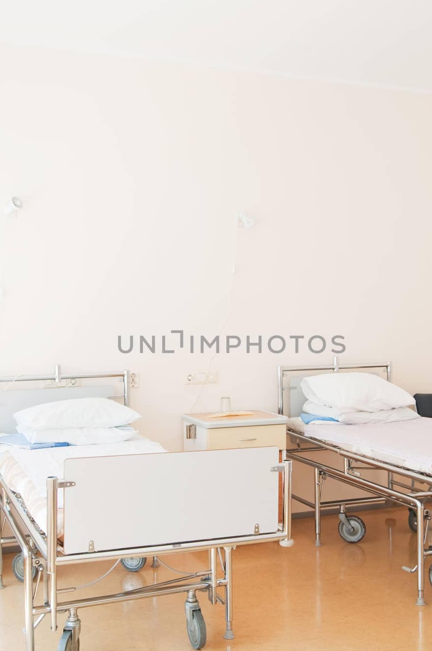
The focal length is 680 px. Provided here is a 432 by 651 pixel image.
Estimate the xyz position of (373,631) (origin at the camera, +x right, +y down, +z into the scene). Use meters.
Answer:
(0.68, 1.31, 2.88)

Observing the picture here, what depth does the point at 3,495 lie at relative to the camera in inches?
141

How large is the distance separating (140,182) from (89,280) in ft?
2.34

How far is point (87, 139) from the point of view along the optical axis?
4.28 metres

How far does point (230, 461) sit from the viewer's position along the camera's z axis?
8.24ft

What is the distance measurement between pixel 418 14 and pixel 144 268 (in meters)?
2.17

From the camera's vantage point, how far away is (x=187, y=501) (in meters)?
2.47

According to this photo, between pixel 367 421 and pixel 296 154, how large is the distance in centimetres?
190

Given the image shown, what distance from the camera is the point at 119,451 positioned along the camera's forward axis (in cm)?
340

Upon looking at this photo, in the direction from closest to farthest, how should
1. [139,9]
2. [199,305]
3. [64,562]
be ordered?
[64,562] < [139,9] < [199,305]

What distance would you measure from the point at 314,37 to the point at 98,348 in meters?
2.31

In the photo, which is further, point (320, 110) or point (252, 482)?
point (320, 110)

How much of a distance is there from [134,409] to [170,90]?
2.07 meters

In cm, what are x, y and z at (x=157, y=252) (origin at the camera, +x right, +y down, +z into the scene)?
(-38, -47, 442)

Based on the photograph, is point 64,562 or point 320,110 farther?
point 320,110

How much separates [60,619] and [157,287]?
2101 mm

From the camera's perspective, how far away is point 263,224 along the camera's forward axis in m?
4.68

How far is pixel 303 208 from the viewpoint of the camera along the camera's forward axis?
478 centimetres

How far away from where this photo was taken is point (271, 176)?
470 centimetres

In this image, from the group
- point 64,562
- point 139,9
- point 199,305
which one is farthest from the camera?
point 199,305

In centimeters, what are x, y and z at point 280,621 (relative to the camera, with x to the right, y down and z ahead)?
(29, 131, 300)

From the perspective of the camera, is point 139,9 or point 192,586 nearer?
point 192,586

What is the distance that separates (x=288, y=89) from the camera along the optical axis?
4.75 m
